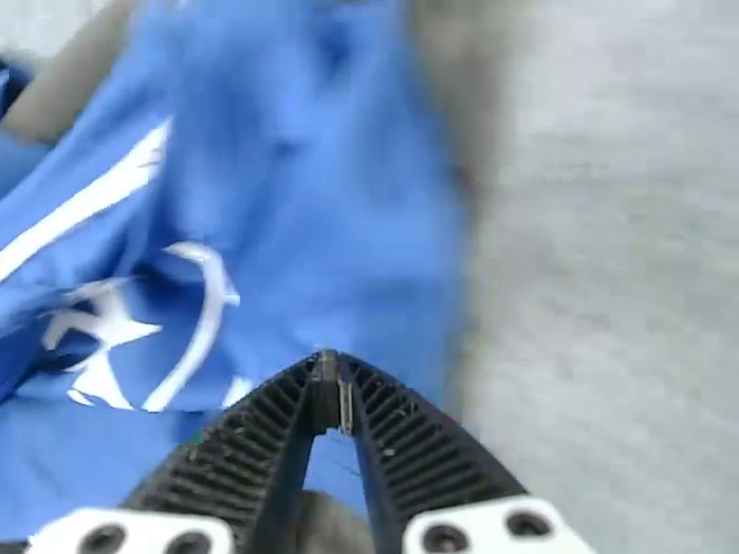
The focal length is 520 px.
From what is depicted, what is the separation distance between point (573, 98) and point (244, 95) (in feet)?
0.330

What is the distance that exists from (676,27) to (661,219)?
0.187 feet

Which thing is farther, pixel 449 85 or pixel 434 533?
pixel 449 85

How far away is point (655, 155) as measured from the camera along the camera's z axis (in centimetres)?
16.3

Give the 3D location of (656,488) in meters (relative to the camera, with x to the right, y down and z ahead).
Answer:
(0.104, 0.075, 0.182)

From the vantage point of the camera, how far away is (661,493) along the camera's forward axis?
18.2 cm

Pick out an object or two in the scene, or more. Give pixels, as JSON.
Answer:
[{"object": "crumpled blue shirt", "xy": [290, 208]}]

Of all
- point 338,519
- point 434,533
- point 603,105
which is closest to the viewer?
point 434,533

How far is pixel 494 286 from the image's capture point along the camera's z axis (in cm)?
17.4

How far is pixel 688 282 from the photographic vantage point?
0.554 ft

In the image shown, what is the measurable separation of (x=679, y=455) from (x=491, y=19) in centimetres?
15.7

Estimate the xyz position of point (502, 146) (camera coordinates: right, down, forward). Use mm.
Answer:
(46, -40, 166)

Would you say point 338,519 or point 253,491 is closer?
point 253,491

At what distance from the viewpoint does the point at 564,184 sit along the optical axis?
16.7 cm

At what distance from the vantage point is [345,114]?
0.513ft

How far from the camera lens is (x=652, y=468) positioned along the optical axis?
0.594ft

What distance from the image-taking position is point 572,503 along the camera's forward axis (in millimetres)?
186

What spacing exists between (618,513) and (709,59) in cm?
15.2
